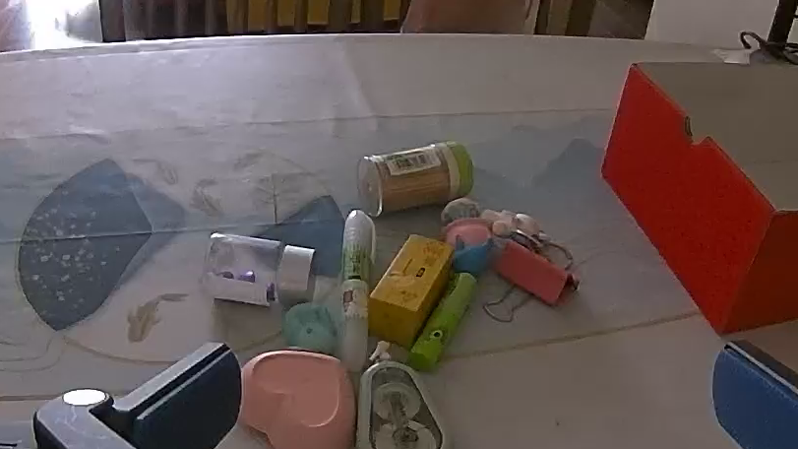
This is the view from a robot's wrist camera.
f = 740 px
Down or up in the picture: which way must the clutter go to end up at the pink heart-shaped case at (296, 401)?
Down

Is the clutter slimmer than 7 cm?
Yep

